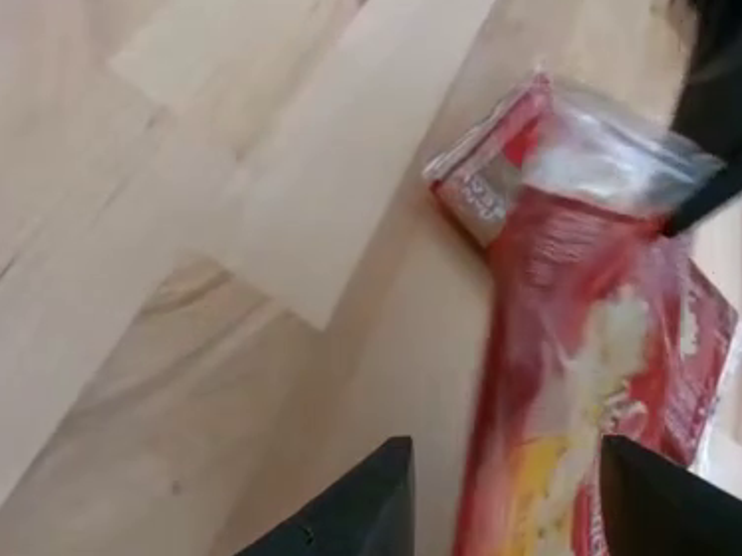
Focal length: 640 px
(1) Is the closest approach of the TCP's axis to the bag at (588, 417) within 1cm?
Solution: No.
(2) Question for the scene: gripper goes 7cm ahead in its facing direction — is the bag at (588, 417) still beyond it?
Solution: No.
